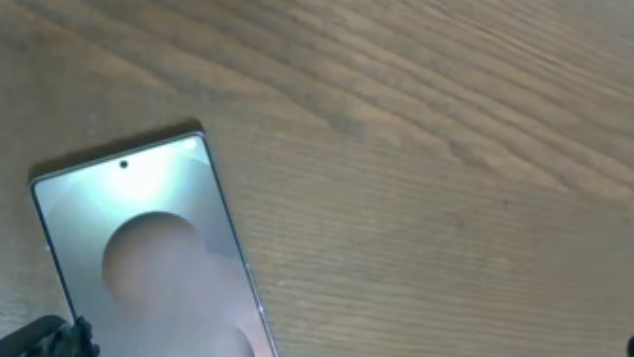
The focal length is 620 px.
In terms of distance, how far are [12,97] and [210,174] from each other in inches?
3.55

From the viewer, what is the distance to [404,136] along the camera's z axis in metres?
0.355

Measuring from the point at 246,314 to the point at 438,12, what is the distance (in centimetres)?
21.4

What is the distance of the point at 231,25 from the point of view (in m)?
0.314

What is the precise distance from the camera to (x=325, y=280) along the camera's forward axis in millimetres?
327

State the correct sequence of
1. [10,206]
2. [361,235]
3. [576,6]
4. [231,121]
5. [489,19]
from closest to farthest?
[10,206]
[231,121]
[361,235]
[489,19]
[576,6]

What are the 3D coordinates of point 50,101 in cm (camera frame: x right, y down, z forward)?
(-11.7, -3.4, 27.6)

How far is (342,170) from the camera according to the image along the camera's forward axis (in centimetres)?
33.6

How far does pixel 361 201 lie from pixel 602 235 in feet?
0.645

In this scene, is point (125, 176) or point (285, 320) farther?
point (285, 320)

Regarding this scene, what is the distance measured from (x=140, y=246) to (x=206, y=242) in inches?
1.16

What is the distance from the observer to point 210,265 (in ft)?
0.956

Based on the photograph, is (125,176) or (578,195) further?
(578,195)

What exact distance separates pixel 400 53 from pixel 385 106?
3.5cm

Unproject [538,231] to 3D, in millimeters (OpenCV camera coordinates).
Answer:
(145, 35, 395)

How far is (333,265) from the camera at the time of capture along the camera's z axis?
1.079ft

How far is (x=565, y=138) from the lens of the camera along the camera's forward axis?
0.413 m

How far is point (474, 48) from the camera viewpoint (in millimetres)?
383

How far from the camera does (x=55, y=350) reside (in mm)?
93

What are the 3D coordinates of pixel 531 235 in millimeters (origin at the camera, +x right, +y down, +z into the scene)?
(139, 37, 392)

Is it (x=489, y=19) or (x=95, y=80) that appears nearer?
(x=95, y=80)

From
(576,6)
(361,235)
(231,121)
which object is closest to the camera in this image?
(231,121)

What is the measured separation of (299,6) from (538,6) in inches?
7.27
